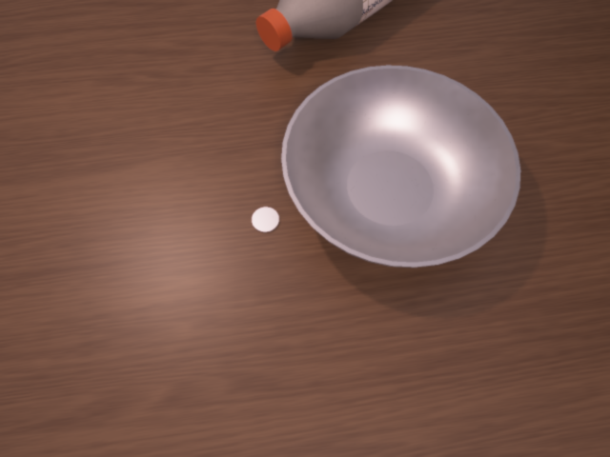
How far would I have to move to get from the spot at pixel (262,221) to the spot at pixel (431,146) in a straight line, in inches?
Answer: 5.7
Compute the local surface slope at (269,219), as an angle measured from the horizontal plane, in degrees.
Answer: 0
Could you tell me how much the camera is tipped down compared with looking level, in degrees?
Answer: 65
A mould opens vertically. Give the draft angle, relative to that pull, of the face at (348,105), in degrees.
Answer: 38
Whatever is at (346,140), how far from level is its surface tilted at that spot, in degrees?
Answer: 32
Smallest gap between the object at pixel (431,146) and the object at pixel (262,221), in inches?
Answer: 1.1
